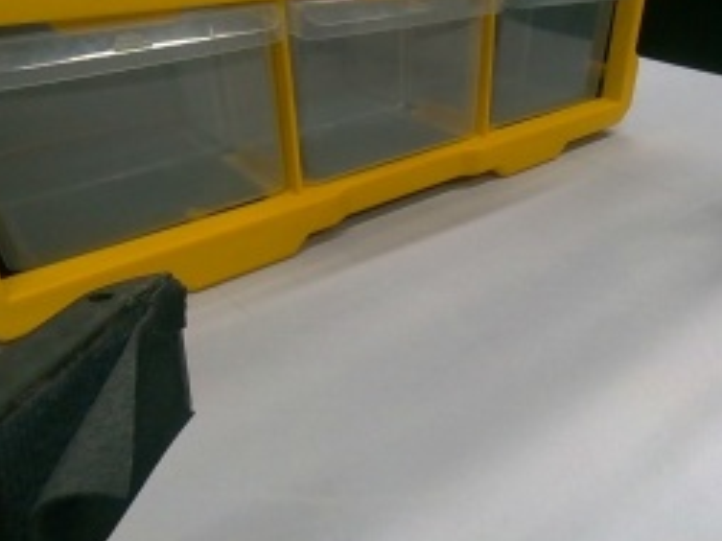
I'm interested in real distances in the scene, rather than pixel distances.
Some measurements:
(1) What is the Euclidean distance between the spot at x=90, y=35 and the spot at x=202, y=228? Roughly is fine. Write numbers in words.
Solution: eighty-three millimetres
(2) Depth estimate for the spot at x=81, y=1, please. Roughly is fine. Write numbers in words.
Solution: two hundred three millimetres
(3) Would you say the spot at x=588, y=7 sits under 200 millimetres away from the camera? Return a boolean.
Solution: false
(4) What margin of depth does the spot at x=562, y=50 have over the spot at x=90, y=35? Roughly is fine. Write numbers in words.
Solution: one hundred fifty-six millimetres
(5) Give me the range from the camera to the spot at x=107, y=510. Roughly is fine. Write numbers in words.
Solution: eighty millimetres
